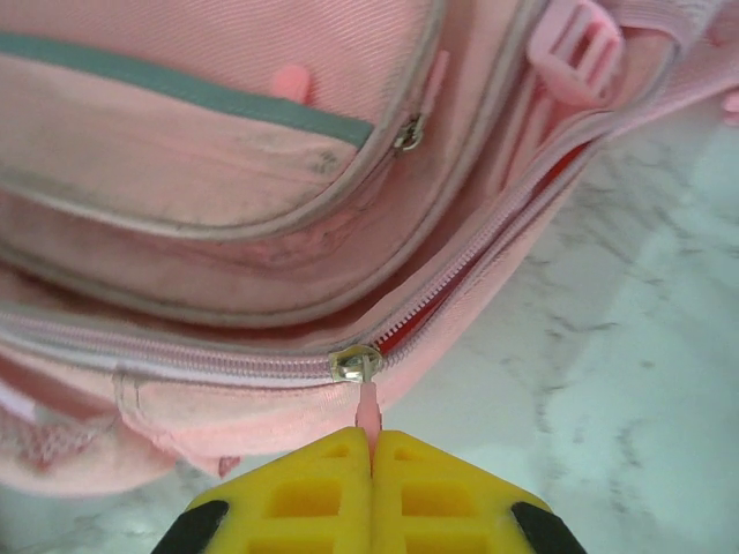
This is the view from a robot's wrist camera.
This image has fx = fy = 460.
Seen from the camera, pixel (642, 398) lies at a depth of 191 millimeters.
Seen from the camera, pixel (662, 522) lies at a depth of 179 millimeters.
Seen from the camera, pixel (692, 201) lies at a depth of 209 millimeters.
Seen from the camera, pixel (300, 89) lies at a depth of 173 millimeters.
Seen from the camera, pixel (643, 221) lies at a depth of 210 millimeters.
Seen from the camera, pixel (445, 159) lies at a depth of 166 millimeters.
